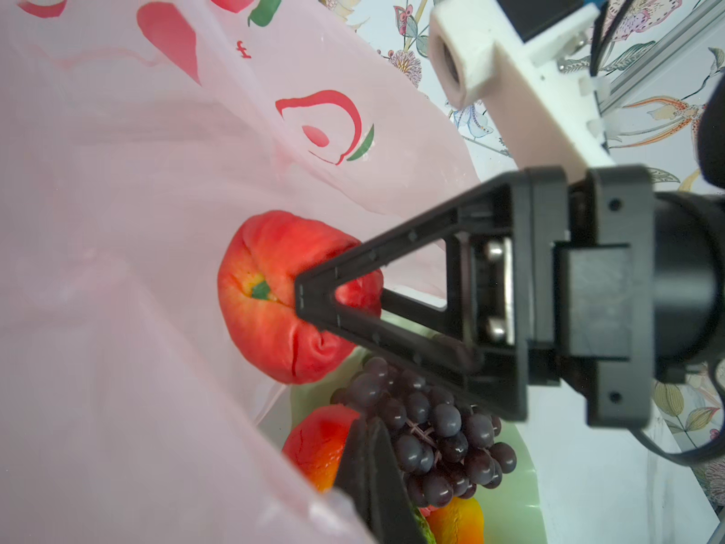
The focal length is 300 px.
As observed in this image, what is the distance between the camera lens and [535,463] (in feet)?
1.14

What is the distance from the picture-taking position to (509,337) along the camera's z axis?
85 mm

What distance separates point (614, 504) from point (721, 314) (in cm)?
43.8

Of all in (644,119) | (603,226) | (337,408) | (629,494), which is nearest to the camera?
(603,226)

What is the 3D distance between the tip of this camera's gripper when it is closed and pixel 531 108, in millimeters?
123

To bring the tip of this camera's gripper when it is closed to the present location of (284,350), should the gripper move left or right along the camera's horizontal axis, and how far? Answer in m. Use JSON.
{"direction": "left", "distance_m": 0.032}

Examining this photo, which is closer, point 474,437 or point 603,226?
point 603,226

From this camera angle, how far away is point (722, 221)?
0.10m

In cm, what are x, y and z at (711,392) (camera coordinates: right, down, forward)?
(62.3, 20.0, 53.7)

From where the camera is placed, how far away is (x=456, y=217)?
0.09m

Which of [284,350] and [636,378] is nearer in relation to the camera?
[636,378]

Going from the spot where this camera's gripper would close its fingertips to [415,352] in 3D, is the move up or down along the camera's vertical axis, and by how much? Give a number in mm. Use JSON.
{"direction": "up", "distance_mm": 24}

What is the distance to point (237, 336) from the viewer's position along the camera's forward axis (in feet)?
0.42

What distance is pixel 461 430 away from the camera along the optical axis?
0.657ft

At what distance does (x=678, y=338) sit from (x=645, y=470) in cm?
52.5

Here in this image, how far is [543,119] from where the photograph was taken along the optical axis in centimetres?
10.9

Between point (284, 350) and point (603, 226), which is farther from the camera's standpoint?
point (284, 350)

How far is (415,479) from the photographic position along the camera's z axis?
19.1 centimetres

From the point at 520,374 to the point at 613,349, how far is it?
0.076 ft

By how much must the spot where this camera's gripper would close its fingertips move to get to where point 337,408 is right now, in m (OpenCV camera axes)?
(-0.015, 0.023, 0.078)

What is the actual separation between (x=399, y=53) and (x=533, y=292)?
0.57 metres

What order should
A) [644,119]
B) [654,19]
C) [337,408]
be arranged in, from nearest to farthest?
[337,408] → [654,19] → [644,119]

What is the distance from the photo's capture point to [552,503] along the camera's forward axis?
33.4cm

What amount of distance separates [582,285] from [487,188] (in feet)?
0.11

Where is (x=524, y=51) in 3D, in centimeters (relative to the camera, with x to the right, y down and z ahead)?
(5.8, -7.4, 10.6)

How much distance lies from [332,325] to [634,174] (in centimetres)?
9.6

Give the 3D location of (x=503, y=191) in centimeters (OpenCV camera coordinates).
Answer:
(3.9, -2.1, 8.2)
